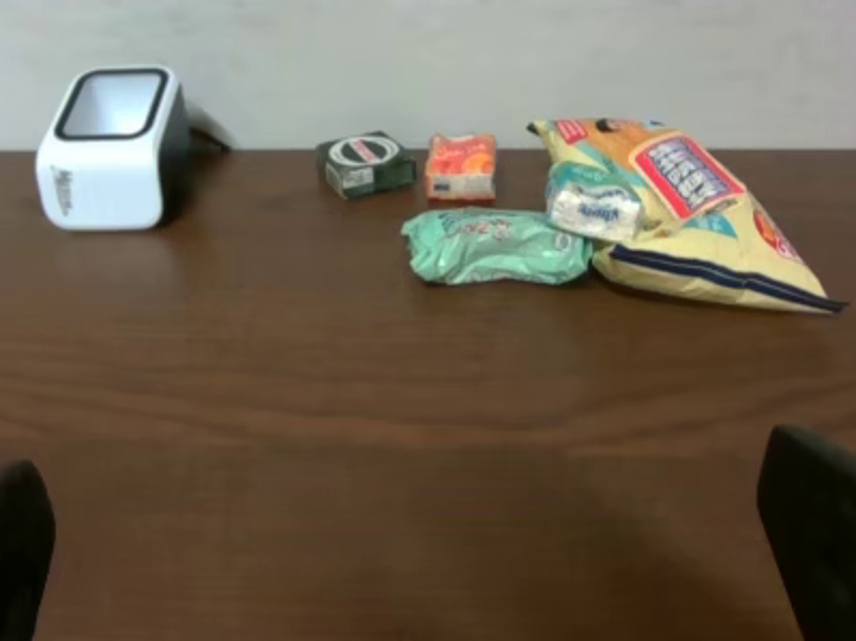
From the viewpoint of someone looking out from the camera, is the white barcode scanner on their right or left? left
Suppose a bug flipped the camera feed horizontally. Would the teal packet at (475,245) then show up to the right or left of the white barcode scanner? left
Sweeping your gaze up the frame from its lower edge, which would you notice first, the white barcode scanner or the teal packet at (475,245)? the teal packet
